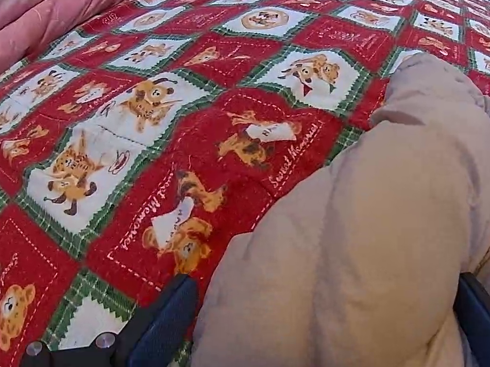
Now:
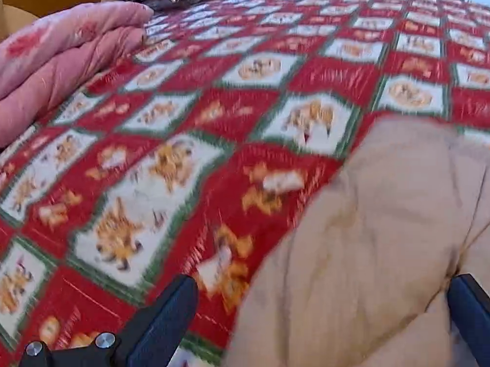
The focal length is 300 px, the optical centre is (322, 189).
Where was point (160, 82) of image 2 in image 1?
[157, 25]
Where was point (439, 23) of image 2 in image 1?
[459, 11]
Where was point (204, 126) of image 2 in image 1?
[193, 67]
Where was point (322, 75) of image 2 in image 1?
[331, 34]
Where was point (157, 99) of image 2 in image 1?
[150, 40]
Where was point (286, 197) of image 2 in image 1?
[272, 149]
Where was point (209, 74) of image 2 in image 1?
[209, 21]
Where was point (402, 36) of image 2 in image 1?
[421, 15]
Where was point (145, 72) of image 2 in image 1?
[144, 15]
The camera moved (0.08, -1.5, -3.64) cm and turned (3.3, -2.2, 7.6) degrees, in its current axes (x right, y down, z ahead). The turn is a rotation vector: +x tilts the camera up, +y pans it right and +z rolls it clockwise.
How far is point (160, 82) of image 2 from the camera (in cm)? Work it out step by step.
Match in image 1: (157, 25)
Lens distortion: too large to triangulate
Estimated depth ~ 36.2 cm
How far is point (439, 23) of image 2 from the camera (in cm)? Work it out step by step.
Match in image 1: (459, 11)
Lens distortion: too large to triangulate
Estimated depth ~ 55.5 cm
